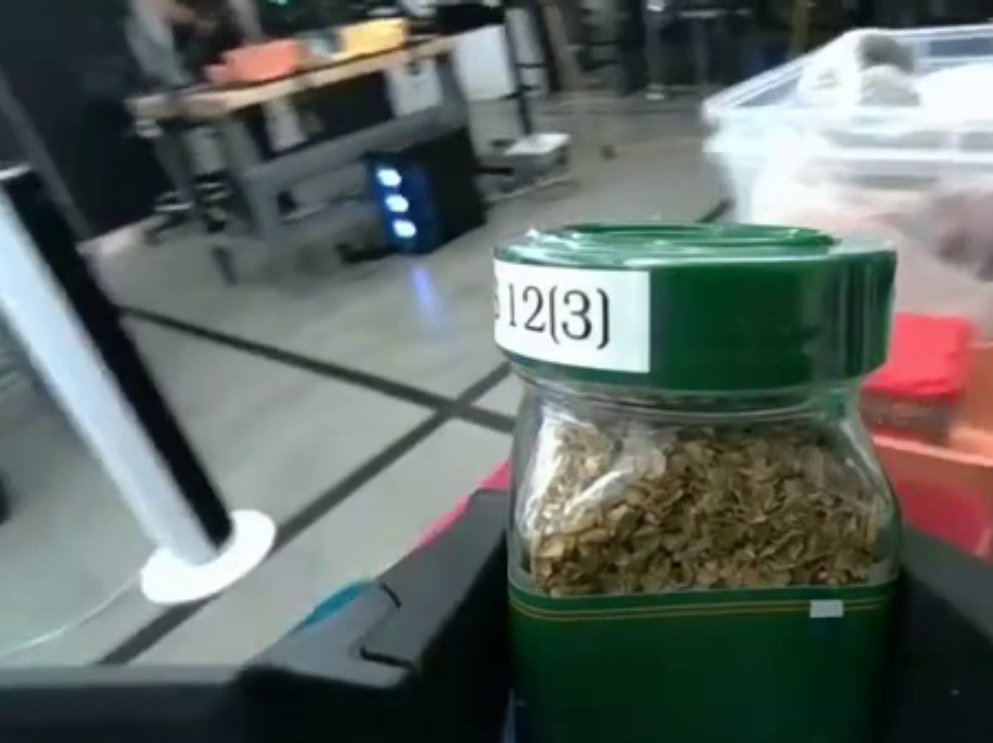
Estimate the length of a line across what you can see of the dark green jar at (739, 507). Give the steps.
Real span ≈ 3.8 cm
Opposite edges: (511, 515), (895, 502)
Span in pixels = sqrt((895 - 511)^2 + (515 - 502)^2) = 384 px
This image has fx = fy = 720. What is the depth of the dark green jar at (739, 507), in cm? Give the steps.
Depth = focal length * real span / span in pixels = 720 * 3.8 / 384 = 7.1 cm
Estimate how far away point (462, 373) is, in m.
2.40
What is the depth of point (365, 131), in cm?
348.5
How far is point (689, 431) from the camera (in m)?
0.07
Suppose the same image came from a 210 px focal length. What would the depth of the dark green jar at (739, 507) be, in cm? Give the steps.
Depth = focal length * real span / span in pixels = 210 * 3.8 / 384 = 2.1 cm
